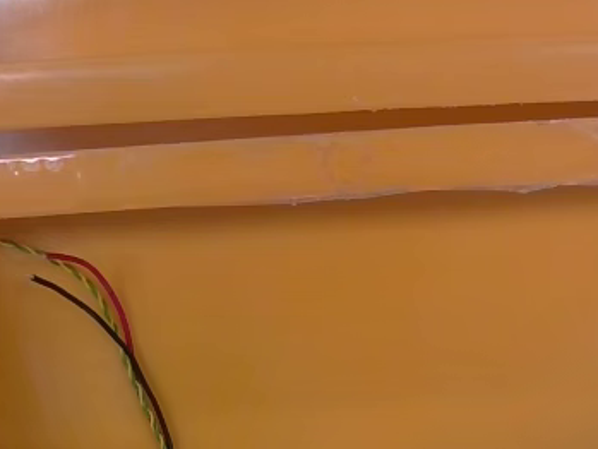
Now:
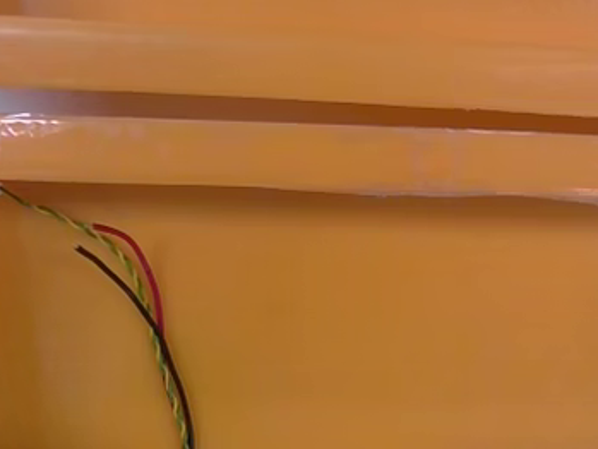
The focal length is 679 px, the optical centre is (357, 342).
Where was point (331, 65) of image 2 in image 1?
[231, 82]
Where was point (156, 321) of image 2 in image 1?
[125, 340]
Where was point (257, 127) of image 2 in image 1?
[167, 149]
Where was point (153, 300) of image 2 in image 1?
[119, 321]
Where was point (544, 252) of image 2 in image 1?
[499, 239]
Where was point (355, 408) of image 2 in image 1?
[328, 410]
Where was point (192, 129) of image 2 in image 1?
[106, 157]
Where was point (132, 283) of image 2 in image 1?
[97, 306]
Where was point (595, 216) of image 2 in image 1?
[548, 198]
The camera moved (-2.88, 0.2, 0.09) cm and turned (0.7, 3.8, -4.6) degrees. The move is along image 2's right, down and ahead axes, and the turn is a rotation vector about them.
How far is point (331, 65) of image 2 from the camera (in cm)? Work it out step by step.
In image 1: (231, 82)
Lens distortion: small
With the camera's turn undone = (231, 82) rotated by (-0.7, -3.8, 4.6) degrees = (206, 77)
Shift in x = 206 − 331 = -125 px
Pixels from centre = 206 − 357 = -151 px
Depth = (focal length × move right − pixels from centre × move ahead) ÷ shift = (679 × (-2.88) − (-151) × 0.09) ÷ (-125) = (-1955.52 − (-13.59)) ÷ (-125) = -1941.93 ÷ (-125) = 15.5 cm
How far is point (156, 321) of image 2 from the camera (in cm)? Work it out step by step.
In image 1: (125, 340)
Lens distortion: small
With the camera's turn undone = (125, 340) rotated by (-0.7, -3.8, 4.6) degrees = (74, 327)
Shift in x = 74 − 156 = -82 px
Pixels from centre = 74 − 357 = -283 px
Depth = (focal length × move right − pixels from centre × move ahead) ÷ shift = (679 × (-2.88) − (-283) × 0.09) ÷ (-82) = (-1955.52 − (-25.47)) ÷ (-82) = -1930.05 ÷ (-82) = 23.5 cm
